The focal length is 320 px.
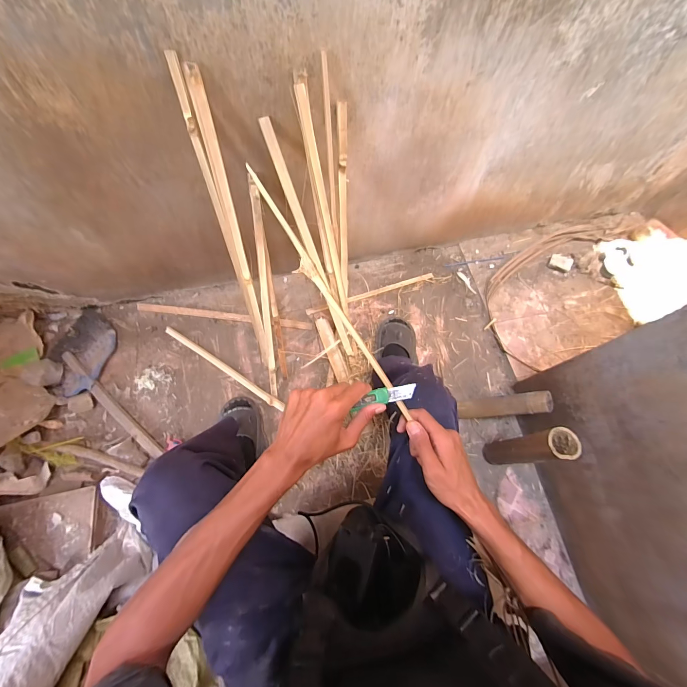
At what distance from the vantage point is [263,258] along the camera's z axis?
84.1 cm

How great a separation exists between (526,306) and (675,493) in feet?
2.232

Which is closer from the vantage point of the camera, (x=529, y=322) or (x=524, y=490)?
(x=524, y=490)

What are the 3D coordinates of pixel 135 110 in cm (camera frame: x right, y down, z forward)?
(-39.7, -44.3, 60.1)

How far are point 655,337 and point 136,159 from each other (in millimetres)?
1074

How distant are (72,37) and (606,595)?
1.499m

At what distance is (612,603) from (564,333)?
728 mm

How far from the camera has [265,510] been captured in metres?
0.381

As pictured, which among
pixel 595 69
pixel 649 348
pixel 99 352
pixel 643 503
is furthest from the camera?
pixel 99 352

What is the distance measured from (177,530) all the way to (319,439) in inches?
8.72

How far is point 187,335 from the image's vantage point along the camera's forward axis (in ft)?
3.494

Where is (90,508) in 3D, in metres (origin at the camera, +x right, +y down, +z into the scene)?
(-0.663, 0.431, 0.827)

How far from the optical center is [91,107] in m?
0.579

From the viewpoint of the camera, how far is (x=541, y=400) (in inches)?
31.12

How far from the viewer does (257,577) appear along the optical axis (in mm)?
446

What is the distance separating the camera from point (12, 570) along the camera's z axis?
74.4 centimetres

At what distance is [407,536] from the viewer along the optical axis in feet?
1.510

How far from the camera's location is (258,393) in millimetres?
993

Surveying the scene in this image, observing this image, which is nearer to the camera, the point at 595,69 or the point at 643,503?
the point at 643,503

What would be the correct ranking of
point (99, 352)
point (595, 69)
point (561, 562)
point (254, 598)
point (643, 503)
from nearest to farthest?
1. point (254, 598)
2. point (643, 503)
3. point (595, 69)
4. point (561, 562)
5. point (99, 352)

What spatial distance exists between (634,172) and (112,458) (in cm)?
185.8

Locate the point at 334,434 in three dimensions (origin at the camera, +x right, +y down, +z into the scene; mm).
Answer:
(-11, 113, 391)

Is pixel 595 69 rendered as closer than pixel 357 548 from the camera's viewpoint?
No
